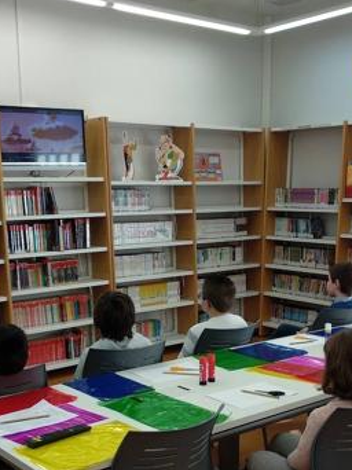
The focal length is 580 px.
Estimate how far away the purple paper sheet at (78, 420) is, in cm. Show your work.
Edges: (5, 438), (94, 412)
Real size ≈ 34.5 cm
Size in the image = sqrt((94 - 5)^2 + (438 - 412)^2) = 93 px
Distance from the camera = focal length * real size / size in the image = 580 * 34.5 / 93 = 215.2 cm
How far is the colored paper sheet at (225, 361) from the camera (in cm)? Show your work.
Edges: (194, 355), (265, 362)
Real size ≈ 37.5 cm
Size in the image = sqrt((265 - 194)^2 + (362 - 355)^2) = 71 px
Distance from the camera = focal length * real size / size in the image = 580 * 37.5 / 71 = 306.3 cm
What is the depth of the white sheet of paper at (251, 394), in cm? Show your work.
Edges: (208, 395), (293, 392)
Real size ≈ 35.7 cm
Size in the image = sqrt((293 - 208)^2 + (395 - 392)^2) = 85 px
Distance from the camera = focal length * real size / size in the image = 580 * 35.7 / 85 = 243.6 cm
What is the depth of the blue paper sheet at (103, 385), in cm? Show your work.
Edges: (66, 383), (151, 389)
Real size ≈ 38.4 cm
Size in the image = sqrt((151 - 66)^2 + (389 - 383)^2) = 85 px
Distance from the camera = focal length * real size / size in the image = 580 * 38.4 / 85 = 262.0 cm
